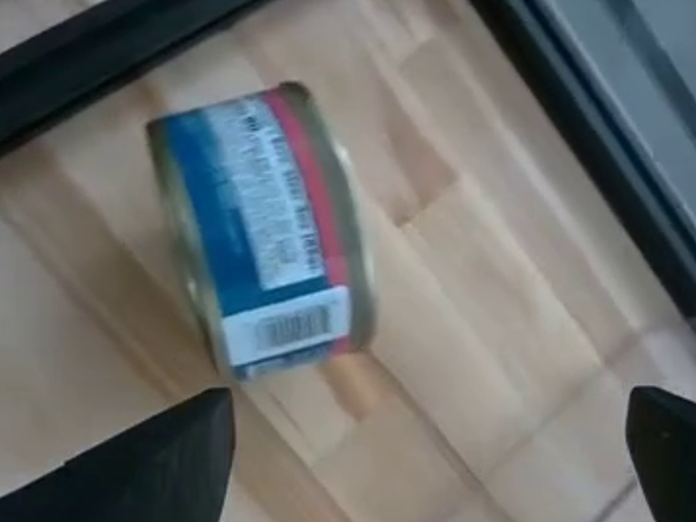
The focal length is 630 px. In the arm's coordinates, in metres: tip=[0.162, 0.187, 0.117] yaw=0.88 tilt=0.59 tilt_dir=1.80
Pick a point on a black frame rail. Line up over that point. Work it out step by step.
Black frame rail: pixel (41, 90)
Spot straight below the gripper: (275, 391)
Gap right in the image ≈ -0.079 m
Gap up in the image ≈ 0.093 m
Image right, in the arm's axes = (cos(yaw), sin(yaw)) = (cos(0.88), sin(0.88)) = (0.637, 0.771)
Image up, in the arm's axes = (-sin(yaw), cos(yaw)) = (-0.771, 0.637)
Move = gap right × image right + gap up × image up = -0.079 × (0.637, 0.771) + 0.093 × (-0.771, 0.637) = (-0.122, -0.002) m
Target = tip + move = (0.162, 0.187) + (-0.122, -0.002) = (0.040, 0.185) m
Distance to move = √((-0.122)² + (-0.002)²) = 0.122 m
Lined up to begin with (within 0.02 m)? 0.122 ≥ 0.02, so no
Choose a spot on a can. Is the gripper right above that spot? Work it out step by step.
Can: pixel (266, 226)
Spot straight below the gripper: (275, 391)
Gap right in the image ≈ -0.020 m
Gap up in the image ≈ 0.042 m
Image right, in the arm's axes = (cos(yaw), sin(yaw)) = (cos(0.88), sin(0.88)) = (0.637, 0.771)
Image up, in the arm's axes = (-sin(yaw), cos(yaw)) = (-0.771, 0.637)
Move = gap right × image right + gap up × image up = -0.020 × (0.637, 0.771) + 0.042 × (-0.771, 0.637) = (-0.045, 0.011) m
Target = tip + move = (0.162, 0.187) + (-0.045, 0.011) = (0.117, 0.198) m
Distance to move = √((-0.045)² + 0.011²) = 0.046 m
Lined up (within 0.02 m)? 0.046 ≥ 0.02, so no
